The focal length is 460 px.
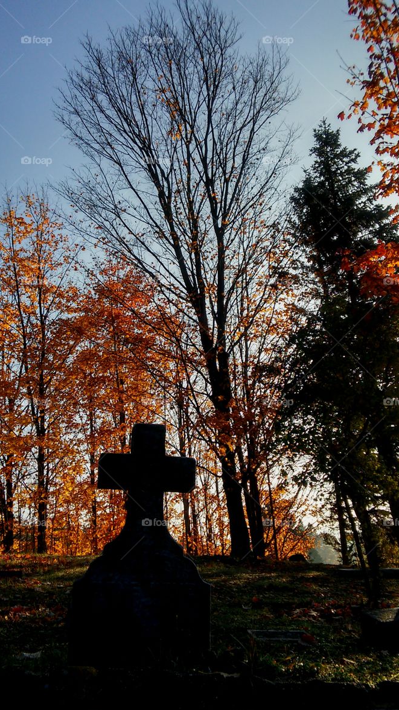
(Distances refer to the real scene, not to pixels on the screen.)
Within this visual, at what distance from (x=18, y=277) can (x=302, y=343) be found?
45.0 ft

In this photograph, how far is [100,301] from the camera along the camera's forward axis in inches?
654

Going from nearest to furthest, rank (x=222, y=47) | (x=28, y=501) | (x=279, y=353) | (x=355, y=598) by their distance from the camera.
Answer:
(x=355, y=598) < (x=279, y=353) < (x=222, y=47) < (x=28, y=501)

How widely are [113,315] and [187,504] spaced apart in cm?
1035

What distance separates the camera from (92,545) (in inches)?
770

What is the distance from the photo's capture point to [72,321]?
16.8 m

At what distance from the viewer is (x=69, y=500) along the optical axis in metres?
18.2

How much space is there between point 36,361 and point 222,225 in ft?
27.7

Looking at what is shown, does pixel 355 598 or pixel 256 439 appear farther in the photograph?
pixel 256 439

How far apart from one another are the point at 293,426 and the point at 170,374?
297 inches

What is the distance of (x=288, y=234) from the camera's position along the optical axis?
14.2m

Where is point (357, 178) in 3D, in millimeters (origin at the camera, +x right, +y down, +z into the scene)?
(5957, -6638, 17678)

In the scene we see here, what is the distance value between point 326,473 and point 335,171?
1482 cm

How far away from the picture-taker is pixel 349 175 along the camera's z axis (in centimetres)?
1782

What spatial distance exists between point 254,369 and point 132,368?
5365 mm

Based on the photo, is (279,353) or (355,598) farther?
(279,353)

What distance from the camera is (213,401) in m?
12.0

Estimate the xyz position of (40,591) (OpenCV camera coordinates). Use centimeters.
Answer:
(-227, 338, 648)

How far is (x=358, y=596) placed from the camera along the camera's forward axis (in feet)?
23.2

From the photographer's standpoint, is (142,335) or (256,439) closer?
(256,439)

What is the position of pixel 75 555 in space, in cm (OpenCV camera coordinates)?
(-334, 543, 1231)

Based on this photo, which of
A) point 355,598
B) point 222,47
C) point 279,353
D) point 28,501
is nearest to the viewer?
point 355,598

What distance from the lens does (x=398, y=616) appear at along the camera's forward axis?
444cm
